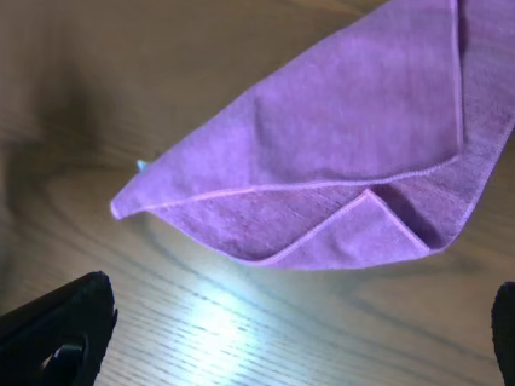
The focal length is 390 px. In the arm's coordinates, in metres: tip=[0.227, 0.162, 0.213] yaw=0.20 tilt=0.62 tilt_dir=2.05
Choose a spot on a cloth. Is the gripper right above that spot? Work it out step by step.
Cloth: at (327, 179)
Where the gripper would land: (356, 257)
Offset right in the picture: about -0.023 m
Offset up in the picture: about 0.060 m
Picture right, in the arm's axes = (cos(yaw), sin(yaw)) = (cos(0.20), sin(0.20)) = (0.980, 0.199)
Picture up, in the arm's axes = (-sin(yaw), cos(yaw)) = (-0.199, 0.980)
Move = offset right * picture right + offset up * picture up = -0.023 * (0.980, 0.199) + 0.060 * (-0.199, 0.980) = (-0.034, 0.054) m
Goal = tip + move = (0.227, 0.162) + (-0.034, 0.054) = (0.193, 0.216) m
Distance to move = sqrt((-0.034)^2 + 0.054^2) = 0.064 m
Lined up (within 0.02 m)? 0.064 >= 0.02, so no
